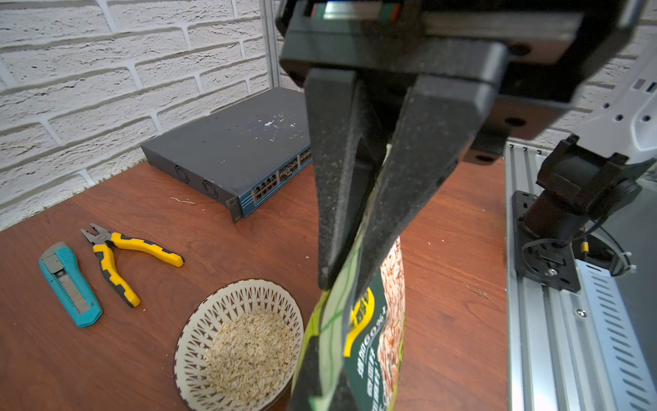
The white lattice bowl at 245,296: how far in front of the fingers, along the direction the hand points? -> 5.1 in
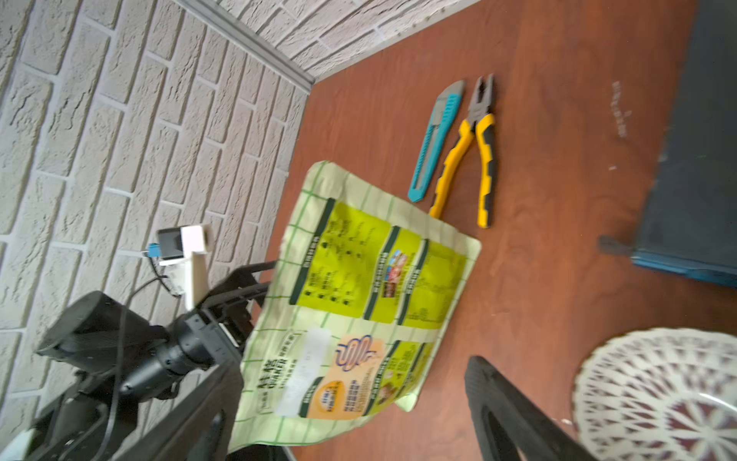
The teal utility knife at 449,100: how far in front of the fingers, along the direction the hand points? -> 13.1 in
